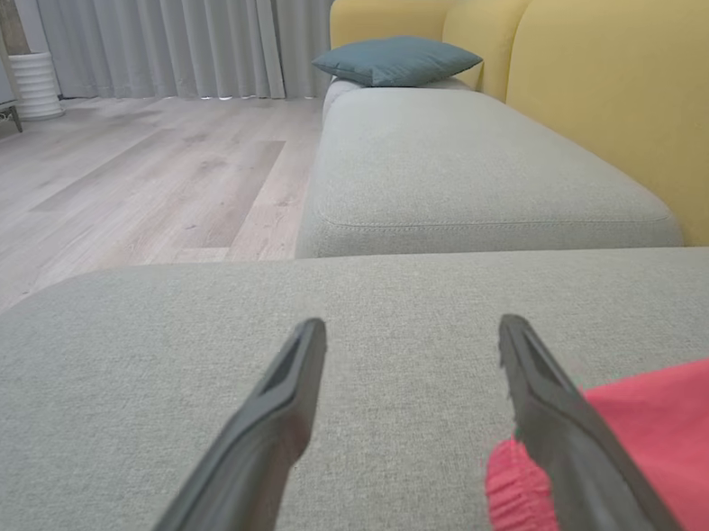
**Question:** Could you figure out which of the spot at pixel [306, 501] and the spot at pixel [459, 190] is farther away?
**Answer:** spot at pixel [459, 190]

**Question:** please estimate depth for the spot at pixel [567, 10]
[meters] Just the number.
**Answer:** 1.069

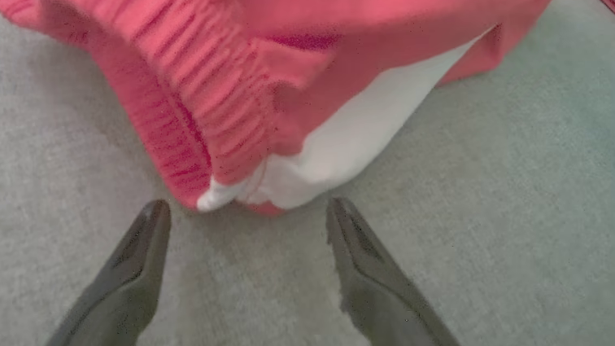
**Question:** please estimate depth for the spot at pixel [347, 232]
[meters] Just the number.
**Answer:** 0.094

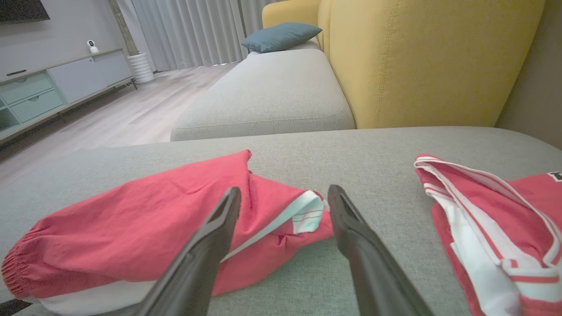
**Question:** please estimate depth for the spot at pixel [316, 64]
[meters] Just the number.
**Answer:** 0.994

